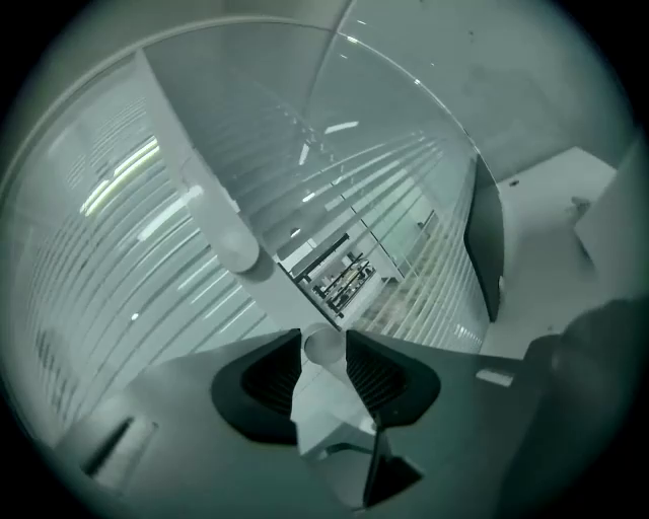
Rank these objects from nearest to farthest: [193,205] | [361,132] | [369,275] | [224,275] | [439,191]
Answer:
[193,205] → [224,275] → [369,275] → [361,132] → [439,191]

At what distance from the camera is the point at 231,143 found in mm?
137

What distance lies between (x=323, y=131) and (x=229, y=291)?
9.48 inches

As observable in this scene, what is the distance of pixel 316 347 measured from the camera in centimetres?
11.4

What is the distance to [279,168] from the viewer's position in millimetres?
155

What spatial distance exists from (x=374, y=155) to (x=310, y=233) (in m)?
0.17

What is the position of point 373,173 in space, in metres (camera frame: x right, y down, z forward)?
(0.073, -0.123, 0.204)

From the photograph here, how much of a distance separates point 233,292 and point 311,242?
9.3 cm

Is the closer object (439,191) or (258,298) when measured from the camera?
(258,298)

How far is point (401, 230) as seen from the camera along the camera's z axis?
0.20m

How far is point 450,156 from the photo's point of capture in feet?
1.14

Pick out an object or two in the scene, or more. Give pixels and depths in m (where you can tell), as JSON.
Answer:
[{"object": "small round knob", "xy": [325, 348], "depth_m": 0.114}, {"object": "blinds", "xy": [405, 294]}, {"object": "window frame post", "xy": [267, 284]}]

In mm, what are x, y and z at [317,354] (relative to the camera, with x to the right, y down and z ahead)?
(-5, 80, 114)

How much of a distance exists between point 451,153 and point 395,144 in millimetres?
327

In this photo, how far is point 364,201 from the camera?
0.19m

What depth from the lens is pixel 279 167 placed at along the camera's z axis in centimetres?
15.5

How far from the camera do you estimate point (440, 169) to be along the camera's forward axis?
0.30 meters

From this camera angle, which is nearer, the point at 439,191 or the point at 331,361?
the point at 331,361
